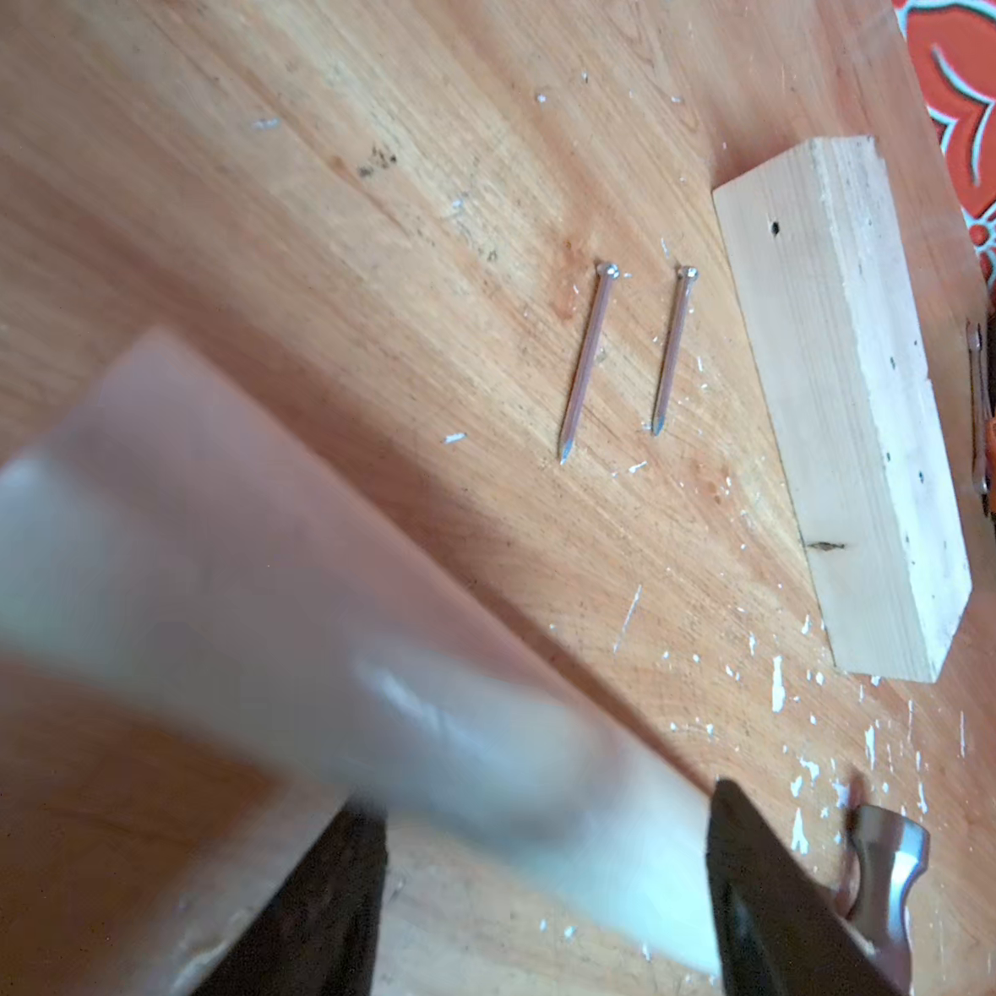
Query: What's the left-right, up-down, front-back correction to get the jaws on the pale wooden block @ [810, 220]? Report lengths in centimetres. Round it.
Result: Right by 9 centimeters, then up by 8 centimeters, then forward by 16 centimeters
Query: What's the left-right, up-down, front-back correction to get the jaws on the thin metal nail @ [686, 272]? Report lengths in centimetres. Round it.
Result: Right by 5 centimeters, then up by 6 centimeters, then forward by 15 centimeters
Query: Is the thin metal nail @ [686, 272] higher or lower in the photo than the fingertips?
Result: Higher
